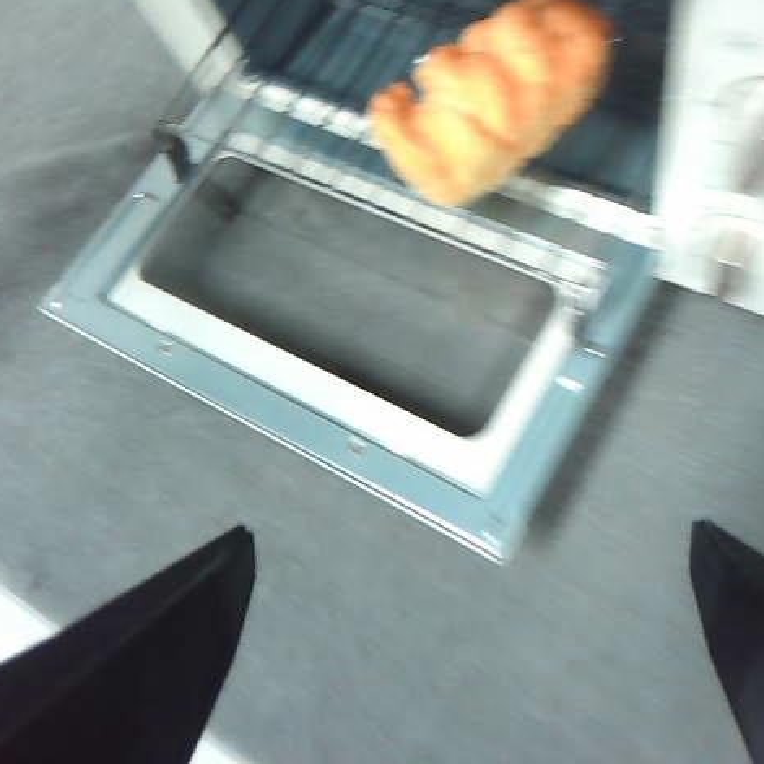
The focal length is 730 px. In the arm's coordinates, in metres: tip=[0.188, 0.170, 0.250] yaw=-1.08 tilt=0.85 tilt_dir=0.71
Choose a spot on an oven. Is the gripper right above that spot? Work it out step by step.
Oven: at (428, 348)
Spot straight below the gripper: (593, 660)
Offset right in the picture ≈ -0.078 m
Offset up in the picture ≈ 0.160 m
Picture right, in the arm's axes = (cos(yaw), sin(yaw)) = (cos(-1.08), sin(-1.08)) = (0.471, -0.882)
Picture up, in the arm's axes = (-sin(yaw), cos(yaw)) = (0.882, 0.471)
Move = offset right × picture right + offset up × picture up = -0.078 × (0.471, -0.882) + 0.160 × (0.882, 0.471) = (0.104, 0.144) m
Target = tip + move = (0.188, 0.170) + (0.104, 0.144) = (0.292, 0.314) m
Distance to move = √(0.104² + 0.144²) = 0.178 m
Lined up (within 0.02 m)? 0.178 ≥ 0.02, so no
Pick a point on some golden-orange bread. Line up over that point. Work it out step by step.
Golden-orange bread: at (499, 90)
Spot straight below the gripper: (593, 660)
Offset right in the picture ≈ -0.013 m
Offset up in the picture ≈ 0.211 m
Picture right, in the arm's axes = (cos(yaw), sin(yaw)) = (cos(-1.08), sin(-1.08)) = (0.471, -0.882)
Picture up, in the arm's axes = (-sin(yaw), cos(yaw)) = (0.882, 0.471)
Move = offset right × picture right + offset up × picture up = -0.013 × (0.471, -0.882) + 0.211 × (0.882, 0.471) = (0.180, 0.111) m
Target = tip + move = (0.188, 0.170) + (0.180, 0.111) = (0.368, 0.281) m
Distance to move = √(0.180² + 0.111²) = 0.211 m
Already lined up (within 0.02 m)? 0.211 ≥ 0.02, so no
